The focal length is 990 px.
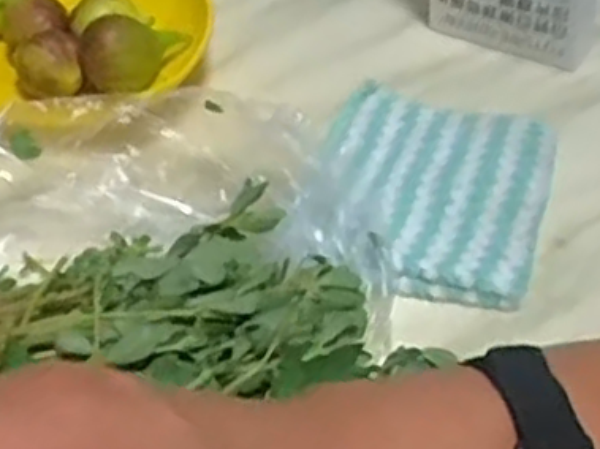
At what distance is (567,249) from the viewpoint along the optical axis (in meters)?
0.474

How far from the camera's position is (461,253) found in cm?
45.8

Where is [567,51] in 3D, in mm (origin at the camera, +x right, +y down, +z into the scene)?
(155, -100, 559)

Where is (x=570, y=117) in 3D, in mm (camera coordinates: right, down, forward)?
(152, -60, 542)

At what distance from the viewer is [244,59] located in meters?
0.601

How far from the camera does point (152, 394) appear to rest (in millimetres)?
269

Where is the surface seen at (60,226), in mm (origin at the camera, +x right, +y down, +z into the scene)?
(-122, 1, 518)

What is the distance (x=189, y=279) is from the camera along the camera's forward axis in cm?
41.2

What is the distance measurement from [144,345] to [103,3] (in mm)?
277

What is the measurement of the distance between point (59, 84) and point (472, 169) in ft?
0.777

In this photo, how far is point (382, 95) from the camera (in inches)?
21.23

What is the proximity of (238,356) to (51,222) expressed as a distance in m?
0.174

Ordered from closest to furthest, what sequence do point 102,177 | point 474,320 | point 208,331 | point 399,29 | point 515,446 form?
point 515,446 < point 208,331 < point 474,320 < point 102,177 < point 399,29

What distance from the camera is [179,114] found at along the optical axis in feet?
1.655

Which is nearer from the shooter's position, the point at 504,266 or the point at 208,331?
the point at 208,331

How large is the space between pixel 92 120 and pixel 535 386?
0.277 metres

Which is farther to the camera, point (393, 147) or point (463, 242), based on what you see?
point (393, 147)

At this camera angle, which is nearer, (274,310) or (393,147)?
(274,310)

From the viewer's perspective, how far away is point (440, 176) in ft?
1.614

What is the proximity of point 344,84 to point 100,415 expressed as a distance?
14.58 inches

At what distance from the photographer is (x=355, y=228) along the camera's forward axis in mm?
465

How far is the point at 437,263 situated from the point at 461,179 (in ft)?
0.172

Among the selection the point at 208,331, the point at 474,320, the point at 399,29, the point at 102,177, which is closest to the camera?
the point at 208,331
